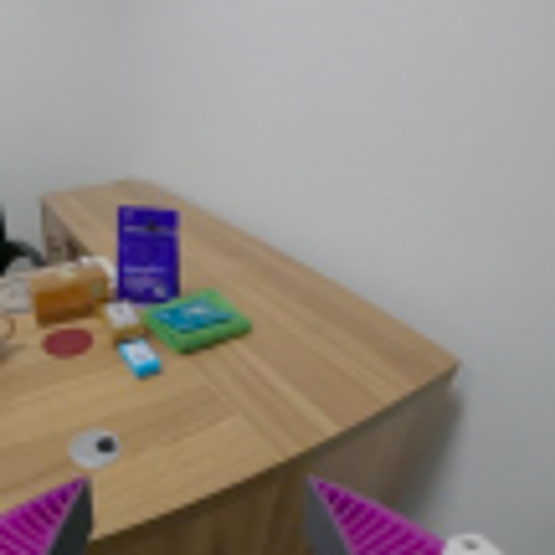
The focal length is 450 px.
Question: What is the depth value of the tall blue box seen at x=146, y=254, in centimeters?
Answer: Depth: 83.7 centimeters.

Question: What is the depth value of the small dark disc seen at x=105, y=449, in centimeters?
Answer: Depth: 51.1 centimeters.

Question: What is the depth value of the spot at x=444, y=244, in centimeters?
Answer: Depth: 87.3 centimeters.

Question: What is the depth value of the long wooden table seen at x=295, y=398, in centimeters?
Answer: Depth: 66.2 centimeters.

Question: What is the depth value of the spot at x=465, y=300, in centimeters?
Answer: Depth: 85.9 centimeters.

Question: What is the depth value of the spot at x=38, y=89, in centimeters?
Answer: Depth: 170.6 centimeters.

